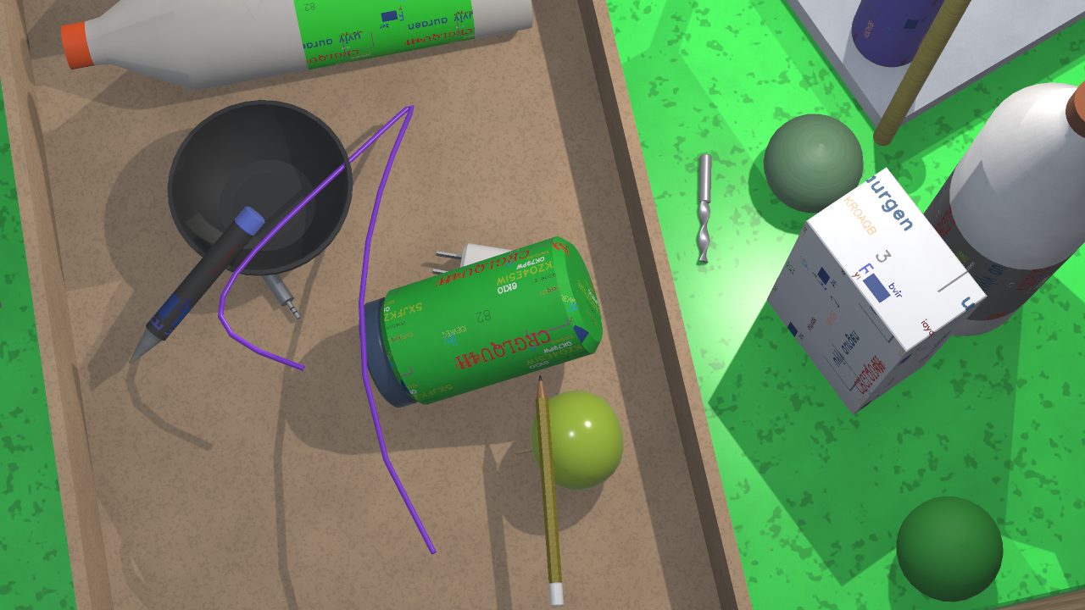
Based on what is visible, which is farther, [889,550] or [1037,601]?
[1037,601]

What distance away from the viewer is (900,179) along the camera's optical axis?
128.8 cm

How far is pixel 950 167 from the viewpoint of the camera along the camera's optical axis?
50.83 inches

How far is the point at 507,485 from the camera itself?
48.05 inches

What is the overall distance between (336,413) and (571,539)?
177 millimetres

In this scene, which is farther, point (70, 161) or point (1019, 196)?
point (70, 161)

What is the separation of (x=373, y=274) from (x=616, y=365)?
0.176 metres

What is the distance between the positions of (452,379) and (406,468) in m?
0.086

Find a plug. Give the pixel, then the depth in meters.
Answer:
(280, 292), 1.242 meters

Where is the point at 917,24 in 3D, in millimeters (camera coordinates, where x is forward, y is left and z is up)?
(1219, -246, 184)

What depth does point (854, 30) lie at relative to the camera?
128.4 cm

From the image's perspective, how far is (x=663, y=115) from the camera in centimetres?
129.7

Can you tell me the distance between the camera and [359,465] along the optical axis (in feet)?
4.009

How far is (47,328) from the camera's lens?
3.833 ft

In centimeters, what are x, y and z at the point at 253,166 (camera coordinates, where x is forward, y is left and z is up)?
(126.9, 19.8, 9.5)

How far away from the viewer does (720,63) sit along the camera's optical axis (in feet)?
4.293

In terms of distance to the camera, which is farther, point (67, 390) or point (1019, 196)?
point (67, 390)

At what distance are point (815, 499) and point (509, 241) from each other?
0.268m
